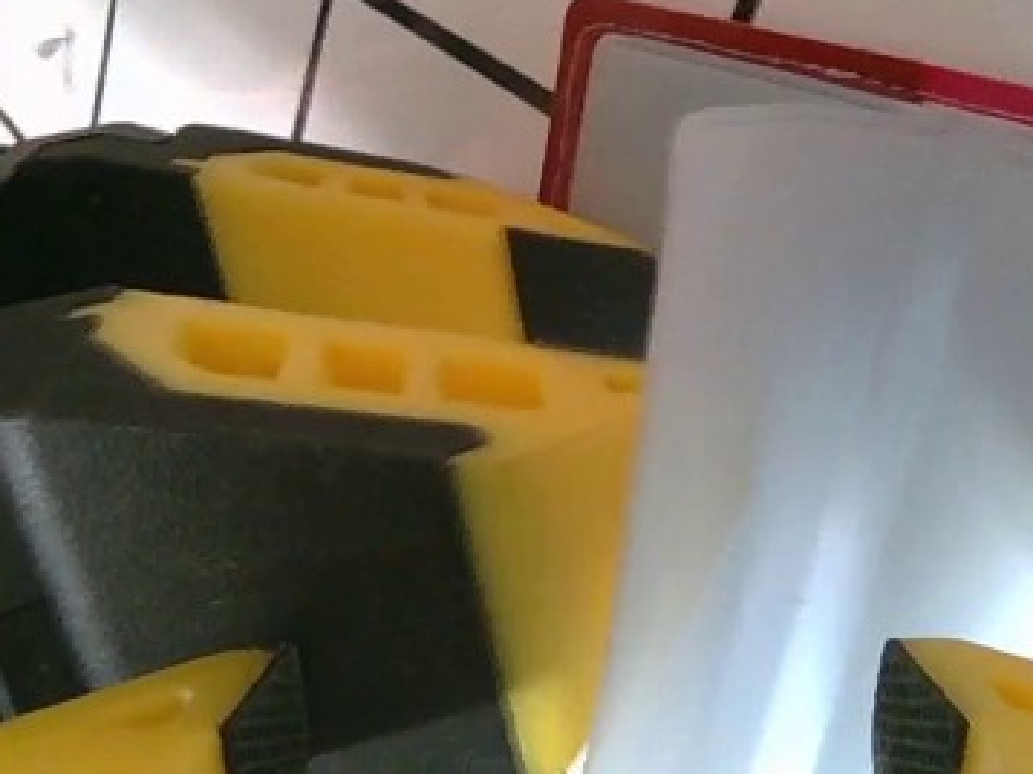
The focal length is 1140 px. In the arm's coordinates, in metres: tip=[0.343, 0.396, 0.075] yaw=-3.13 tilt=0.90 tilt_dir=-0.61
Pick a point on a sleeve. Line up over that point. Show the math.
Sleeve: at (999, 417)
Going straight down, the gripper lands at: (951, 569)
Error right in the image ≈ 0.006 m
Error up in the image ≈ 0.019 m
Image right, in the arm's axes = (cos(yaw), sin(yaw)) = (cos(-3.13), sin(-3.13)) = (-1.000, -0.012)
Image up, in the arm's axes = (-sin(yaw), cos(yaw)) = (0.012, -1.000)
Move = error right × image right + error up × image up = 0.006 × (-1.000, -0.012) + 0.019 × (0.012, -1.000) = (-0.006, -0.019) m
New position = tip + move = (0.343, 0.396) + (-0.006, -0.019) = (0.337, 0.377) m
Distance to move = √((-0.006)² + (-0.019)²) = 0.01992 m
Lined up already (within 0.02 m)? 0.01992 < 0.02, so yes
